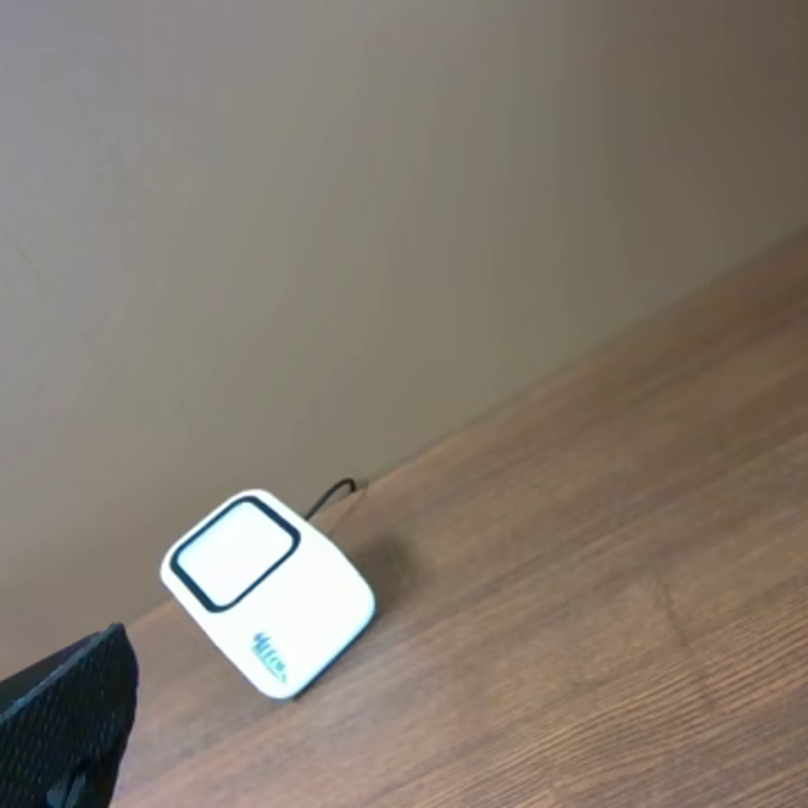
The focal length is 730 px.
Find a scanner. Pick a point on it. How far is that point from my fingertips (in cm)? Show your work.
Where the fingertips would meet: pixel (485, 669), depth: about 9.5 cm
Scanner: pixel (265, 593), depth: about 43.8 cm
Ahead = object depth - fingertip depth = 43.8 - 9.5 = 34.3 cm
Right of the fingertips: about -13.3 cm
Down from the fingertips: about 8.1 cm
Distance = sqrt(ahead^2 + right^2 + down^2) = sqrt(34.3^2 + (-13.3)^2 + 8.1^2) = 37.7 cm
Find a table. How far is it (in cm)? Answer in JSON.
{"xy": [786, 450], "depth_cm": 39.7}
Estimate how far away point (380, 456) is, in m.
0.648
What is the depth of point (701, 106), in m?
0.574
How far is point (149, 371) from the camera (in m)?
0.589
